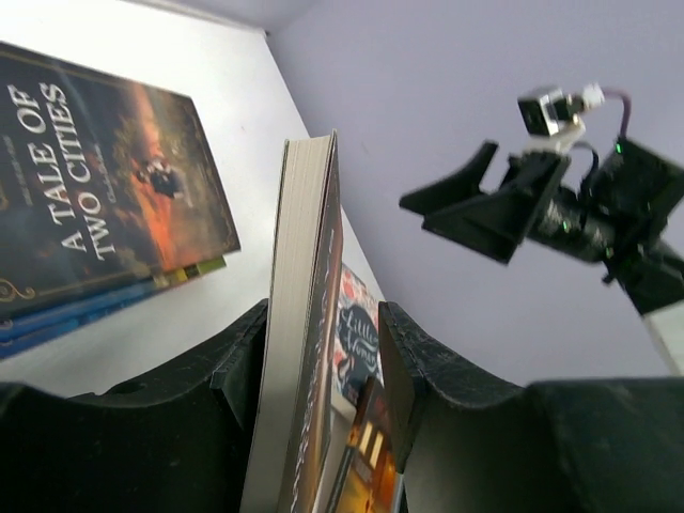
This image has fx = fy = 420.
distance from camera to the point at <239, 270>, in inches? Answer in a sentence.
The camera sees the point at <239, 270> at a depth of 18.0 in.

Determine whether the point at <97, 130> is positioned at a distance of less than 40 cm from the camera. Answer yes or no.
yes

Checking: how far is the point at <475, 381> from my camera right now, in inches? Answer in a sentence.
The z-distance from the camera to the point at <475, 381> is 2.9 in.

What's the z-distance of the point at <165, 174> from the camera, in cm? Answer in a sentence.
Along the camera's viewing axis, the point at <165, 174> is 31.3 cm out.

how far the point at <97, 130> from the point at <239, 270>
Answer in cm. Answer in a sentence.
Taking depth into account, the point at <97, 130> and the point at <239, 270> are 21.9 cm apart.

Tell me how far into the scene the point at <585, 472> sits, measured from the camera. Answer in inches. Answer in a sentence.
From the viewpoint of this photo, the point at <585, 472> is 1.2 in away.

